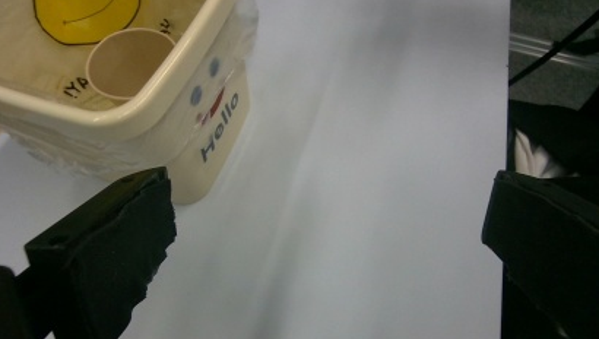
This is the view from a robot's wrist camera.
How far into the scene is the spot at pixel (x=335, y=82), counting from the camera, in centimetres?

That's 35.8 cm.

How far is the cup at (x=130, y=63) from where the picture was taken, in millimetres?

The cup at (x=130, y=63) sits about 285 mm away.

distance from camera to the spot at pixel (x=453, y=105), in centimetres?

34.6 cm.

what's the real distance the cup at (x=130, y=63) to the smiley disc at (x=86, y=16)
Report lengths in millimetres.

Best guess: 51 mm.

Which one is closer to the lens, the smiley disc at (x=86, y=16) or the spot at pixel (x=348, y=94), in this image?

Should be the smiley disc at (x=86, y=16).

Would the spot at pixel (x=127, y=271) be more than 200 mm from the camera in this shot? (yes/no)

no

